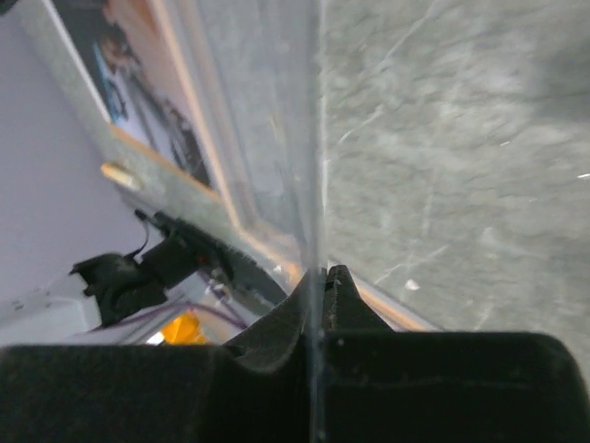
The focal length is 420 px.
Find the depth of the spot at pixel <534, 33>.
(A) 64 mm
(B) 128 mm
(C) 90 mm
(B)
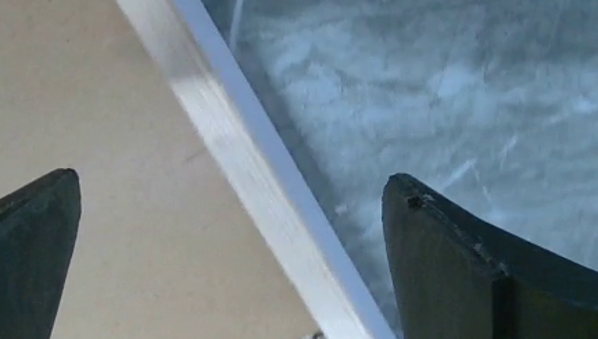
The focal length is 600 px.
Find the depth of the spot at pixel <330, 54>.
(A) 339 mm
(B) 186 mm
(B)
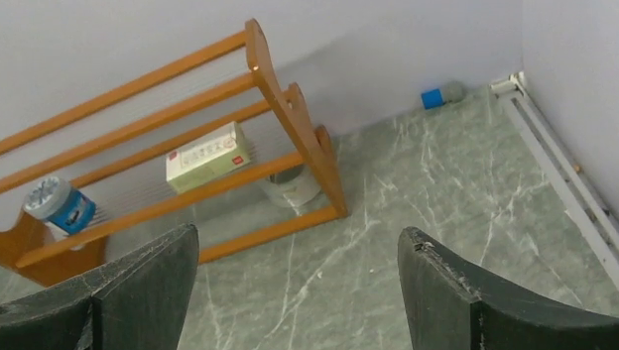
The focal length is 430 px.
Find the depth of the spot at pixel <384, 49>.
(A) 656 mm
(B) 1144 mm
(A)
